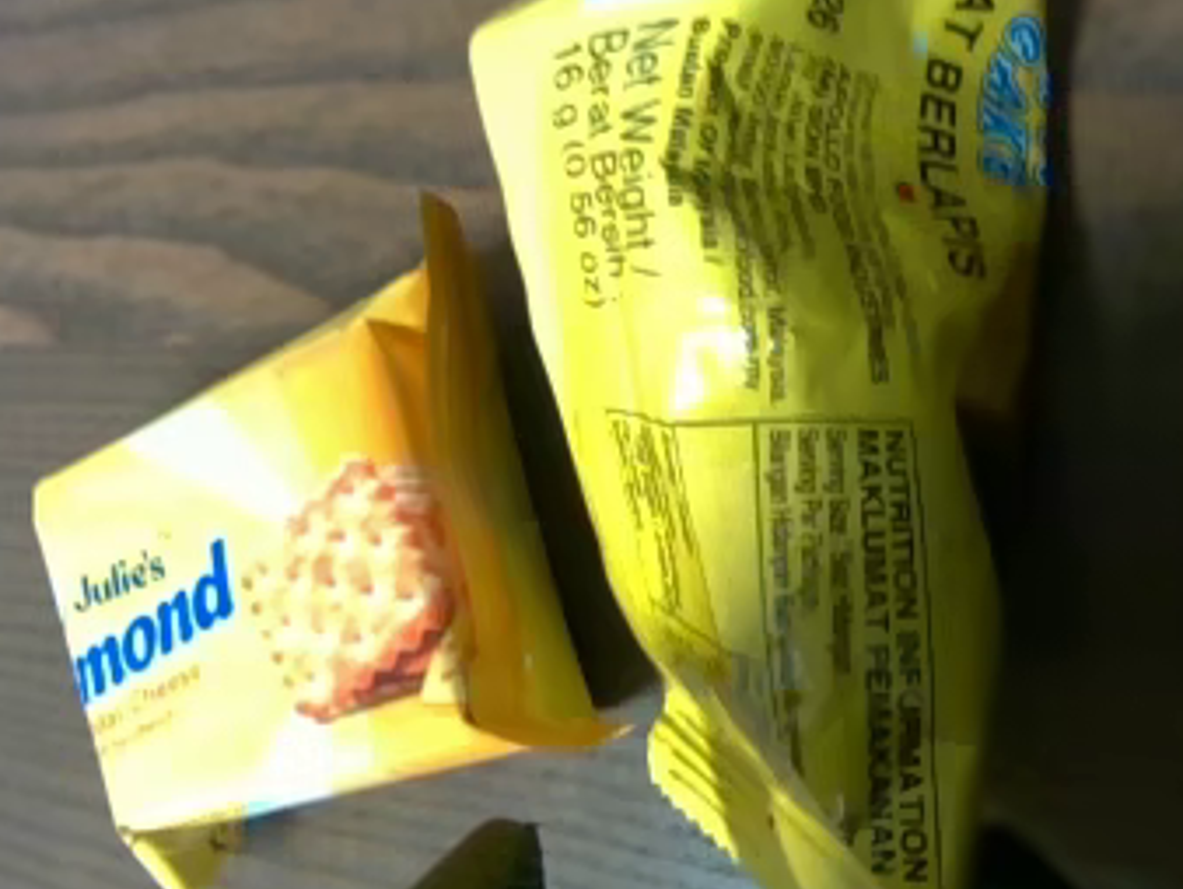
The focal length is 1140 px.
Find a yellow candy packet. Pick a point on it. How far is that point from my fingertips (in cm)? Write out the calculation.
Where the fingertips would meet: at (727, 884), depth ~ 9.5 cm
Yellow candy packet: at (299, 572), depth ~ 12.2 cm
Ahead = object depth - fingertip depth = 12.2 - 9.5 = 2.7 cm
Right of the fingertips ~ -4.6 cm
Down from the fingertips ~ -2.4 cm
Total distance = sqrt(ahead**2 + right**2 + down**2) = sqrt(2.7**2 + (-4.6)**2 + (-2.4)**2) = 5.8 cm
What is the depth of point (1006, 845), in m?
0.087
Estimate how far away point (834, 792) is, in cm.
8.8
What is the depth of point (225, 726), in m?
0.126
